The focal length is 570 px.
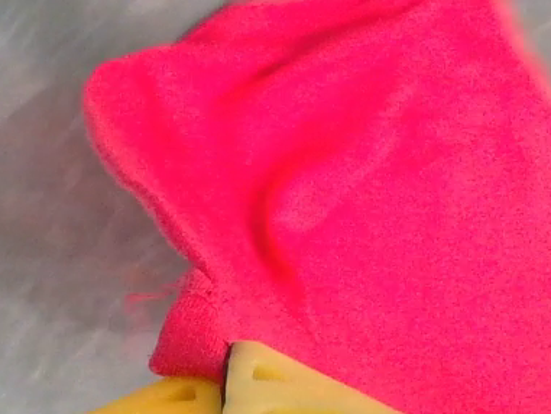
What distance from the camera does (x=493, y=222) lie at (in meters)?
0.48

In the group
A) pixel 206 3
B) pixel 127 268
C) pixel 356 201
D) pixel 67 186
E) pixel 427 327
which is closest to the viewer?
pixel 67 186

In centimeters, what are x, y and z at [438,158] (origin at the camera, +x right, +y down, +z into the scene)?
(11.9, -3.6, 43.2)

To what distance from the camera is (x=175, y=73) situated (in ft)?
0.95

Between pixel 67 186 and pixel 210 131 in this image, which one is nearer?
pixel 67 186

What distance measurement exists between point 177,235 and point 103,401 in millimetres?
92

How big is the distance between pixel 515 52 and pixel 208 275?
0.34 meters

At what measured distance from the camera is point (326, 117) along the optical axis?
1.159 ft

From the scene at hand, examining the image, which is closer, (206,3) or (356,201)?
(206,3)

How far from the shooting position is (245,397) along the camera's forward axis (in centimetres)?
7.6

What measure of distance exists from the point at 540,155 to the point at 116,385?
40.2cm

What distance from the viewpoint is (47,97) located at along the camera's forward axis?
0.26 metres

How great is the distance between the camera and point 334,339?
37.3 cm

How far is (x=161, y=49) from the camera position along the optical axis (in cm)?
28.9

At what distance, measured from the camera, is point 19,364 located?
0.26m

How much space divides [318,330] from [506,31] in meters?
0.29

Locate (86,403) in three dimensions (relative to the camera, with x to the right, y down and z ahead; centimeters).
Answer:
(-9.5, 9.8, 28.2)

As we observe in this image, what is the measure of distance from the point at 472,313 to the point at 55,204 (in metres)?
0.34

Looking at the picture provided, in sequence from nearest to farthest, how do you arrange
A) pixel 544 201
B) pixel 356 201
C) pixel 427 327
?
pixel 356 201, pixel 427 327, pixel 544 201

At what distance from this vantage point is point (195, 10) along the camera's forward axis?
0.31 metres

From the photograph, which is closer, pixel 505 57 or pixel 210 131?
pixel 210 131

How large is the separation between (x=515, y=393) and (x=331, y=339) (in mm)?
218

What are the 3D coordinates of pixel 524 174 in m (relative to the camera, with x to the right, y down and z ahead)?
(0.207, -0.028, 0.497)
